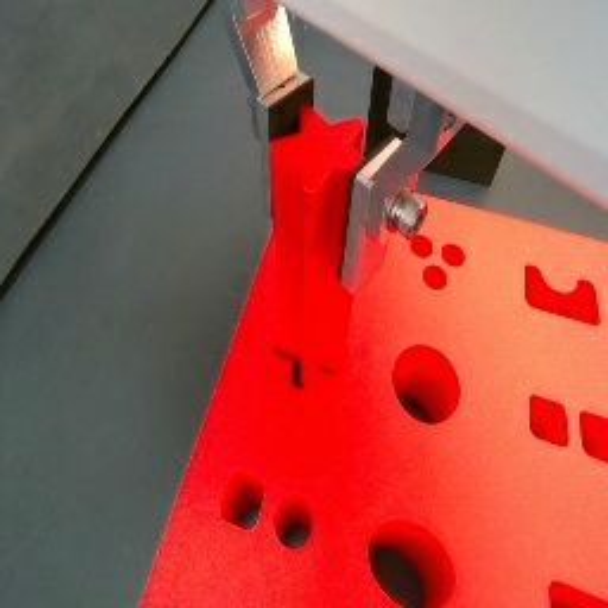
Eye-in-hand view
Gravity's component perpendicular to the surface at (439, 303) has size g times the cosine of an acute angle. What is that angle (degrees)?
0
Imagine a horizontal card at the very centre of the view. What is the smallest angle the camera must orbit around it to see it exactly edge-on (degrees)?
54
